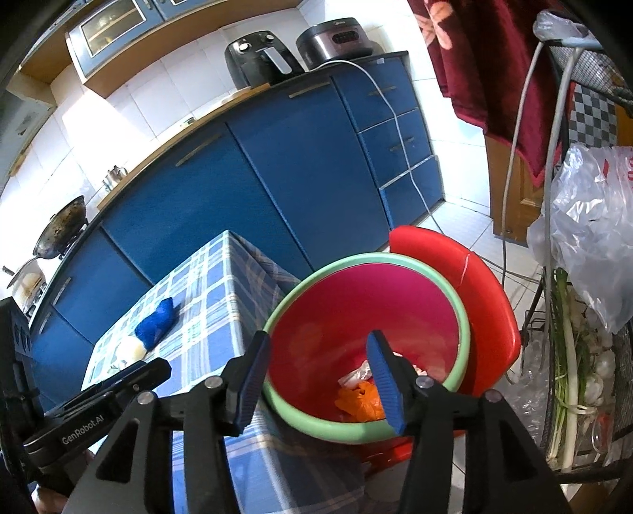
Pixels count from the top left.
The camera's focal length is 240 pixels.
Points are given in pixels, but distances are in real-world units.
Straight-line distance, the point at (x=342, y=326) to the point at (x=194, y=108): 113 centimeters.
The point at (x=438, y=233) and the point at (x=120, y=288) differ in depth, and the closer of them is the point at (x=438, y=233).
The point at (x=194, y=108) lies at roughly 82 centimeters from the camera.
